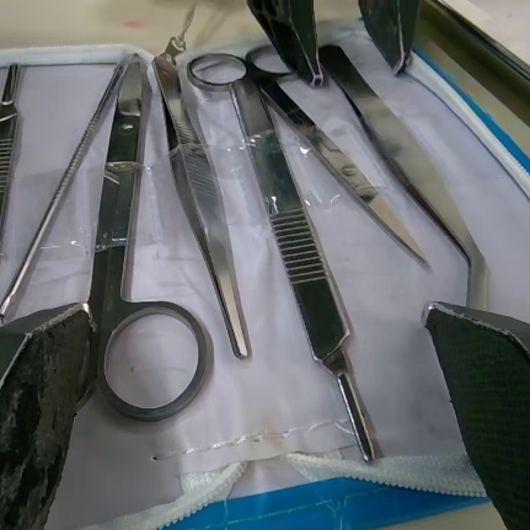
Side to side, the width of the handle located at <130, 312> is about 2.3 cm.
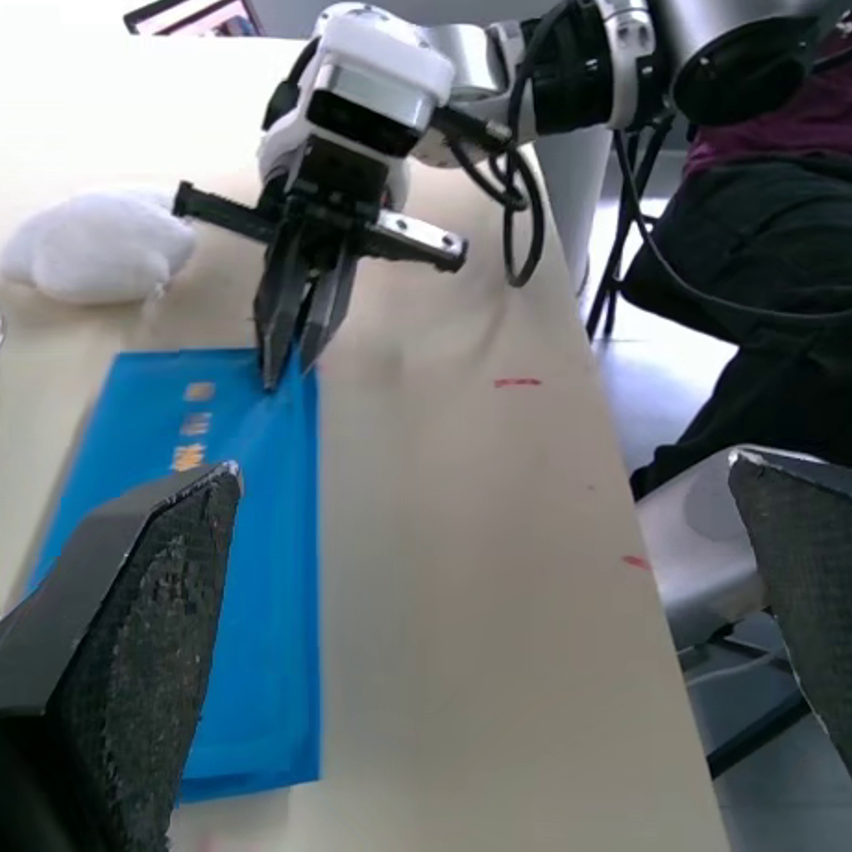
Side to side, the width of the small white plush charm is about 5.0 cm.
